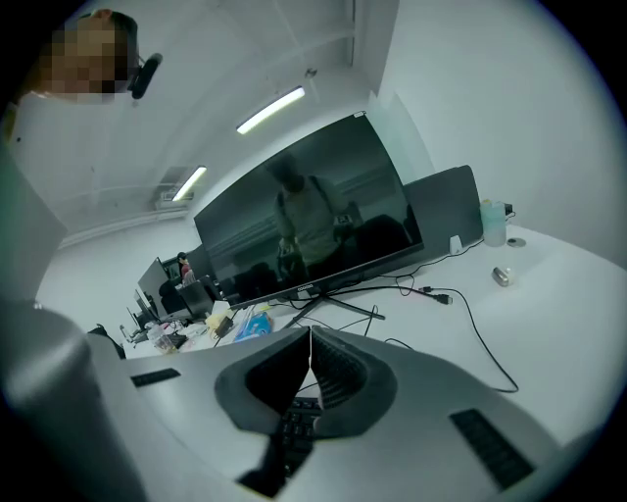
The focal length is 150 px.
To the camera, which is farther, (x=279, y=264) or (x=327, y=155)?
(x=279, y=264)

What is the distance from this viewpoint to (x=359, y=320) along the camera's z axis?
13.06 inches

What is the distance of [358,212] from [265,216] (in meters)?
0.230

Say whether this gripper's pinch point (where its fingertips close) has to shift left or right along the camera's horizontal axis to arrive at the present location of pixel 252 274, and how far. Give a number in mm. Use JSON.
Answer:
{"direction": "left", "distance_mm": 167}

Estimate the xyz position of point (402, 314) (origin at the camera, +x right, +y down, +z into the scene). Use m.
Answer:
(0.198, 0.132, 0.283)

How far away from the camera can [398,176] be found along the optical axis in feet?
0.909

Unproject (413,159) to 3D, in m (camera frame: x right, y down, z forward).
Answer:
(1.379, -1.282, 1.562)

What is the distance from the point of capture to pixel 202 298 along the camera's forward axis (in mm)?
706

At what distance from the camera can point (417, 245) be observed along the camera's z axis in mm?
292

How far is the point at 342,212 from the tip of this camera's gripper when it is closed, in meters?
0.270

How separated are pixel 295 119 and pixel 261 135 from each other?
29.95 inches

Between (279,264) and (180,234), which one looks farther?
(180,234)

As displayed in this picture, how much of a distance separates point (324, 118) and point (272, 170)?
2.946 meters

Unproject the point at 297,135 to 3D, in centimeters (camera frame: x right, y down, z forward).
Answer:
(-27.6, -224.1, 235.4)

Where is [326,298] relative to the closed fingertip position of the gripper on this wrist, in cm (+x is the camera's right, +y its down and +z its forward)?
(5.3, 8.6, 34.4)

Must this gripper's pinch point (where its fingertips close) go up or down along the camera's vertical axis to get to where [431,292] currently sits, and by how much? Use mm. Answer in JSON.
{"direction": "down", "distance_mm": 38}

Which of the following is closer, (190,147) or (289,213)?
(289,213)

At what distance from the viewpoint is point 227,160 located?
8.850ft

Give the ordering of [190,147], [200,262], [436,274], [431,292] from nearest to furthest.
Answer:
[431,292], [436,274], [200,262], [190,147]

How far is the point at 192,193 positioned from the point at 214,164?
1.085 meters

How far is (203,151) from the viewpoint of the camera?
8.369 ft

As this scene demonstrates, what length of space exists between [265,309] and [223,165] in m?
3.593

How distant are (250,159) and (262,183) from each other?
3.130 m

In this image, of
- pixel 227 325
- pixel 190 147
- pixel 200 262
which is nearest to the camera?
pixel 227 325

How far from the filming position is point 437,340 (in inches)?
7.35

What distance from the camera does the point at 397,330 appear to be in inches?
9.91

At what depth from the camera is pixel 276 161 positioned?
1.090 ft
